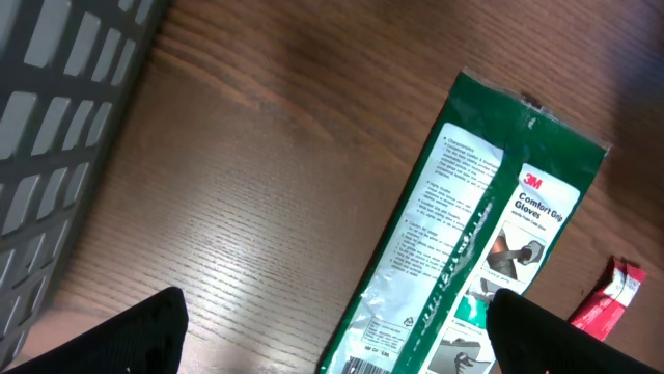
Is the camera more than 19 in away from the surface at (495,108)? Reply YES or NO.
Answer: NO
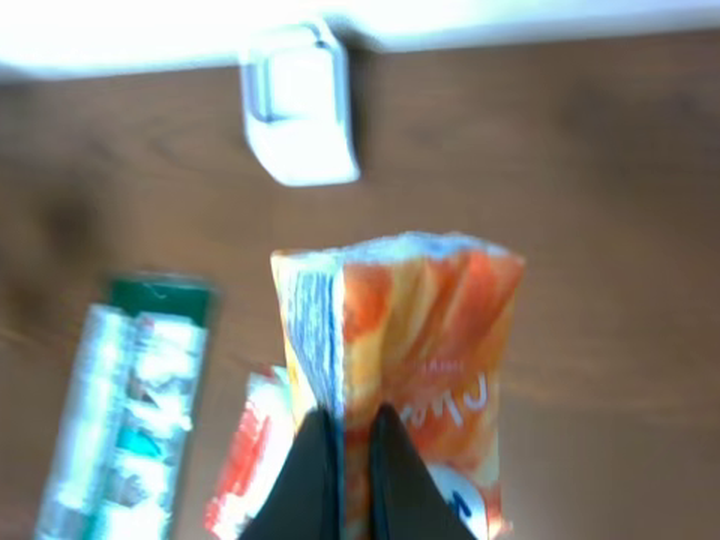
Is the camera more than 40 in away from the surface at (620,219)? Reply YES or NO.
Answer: NO
